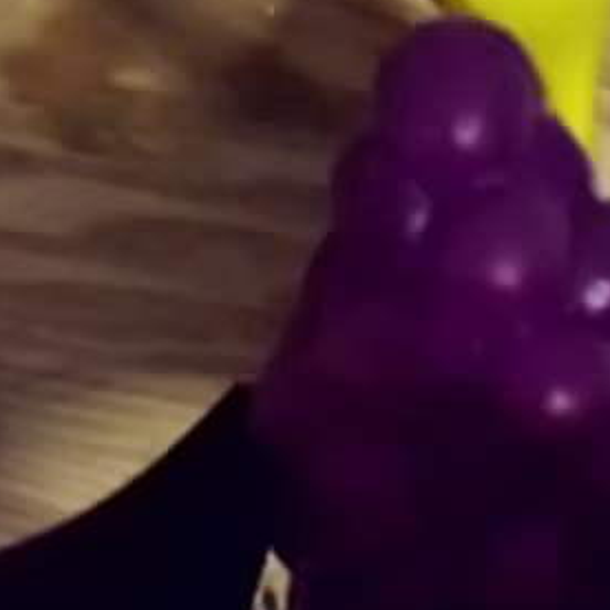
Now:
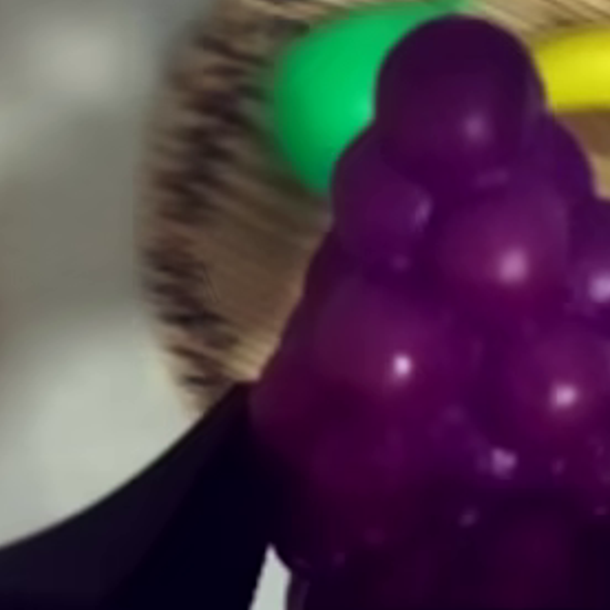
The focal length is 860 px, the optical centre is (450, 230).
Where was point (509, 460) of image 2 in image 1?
moved
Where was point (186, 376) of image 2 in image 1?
out of view
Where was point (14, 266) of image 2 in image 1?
out of view
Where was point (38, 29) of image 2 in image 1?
out of view
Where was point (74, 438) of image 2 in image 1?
out of view
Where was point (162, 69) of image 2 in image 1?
out of view
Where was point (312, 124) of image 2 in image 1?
out of view
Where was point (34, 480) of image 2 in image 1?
out of view
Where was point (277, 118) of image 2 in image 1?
out of view
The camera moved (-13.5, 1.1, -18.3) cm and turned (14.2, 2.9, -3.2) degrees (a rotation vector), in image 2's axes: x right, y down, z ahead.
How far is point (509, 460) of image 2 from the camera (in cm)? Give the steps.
In image 1: it moved, so can't triangulate
Depth ≈ 10.8 cm
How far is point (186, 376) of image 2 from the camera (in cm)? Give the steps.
In image 1: out of view, so can't triangulate
Depth ≈ 32.9 cm
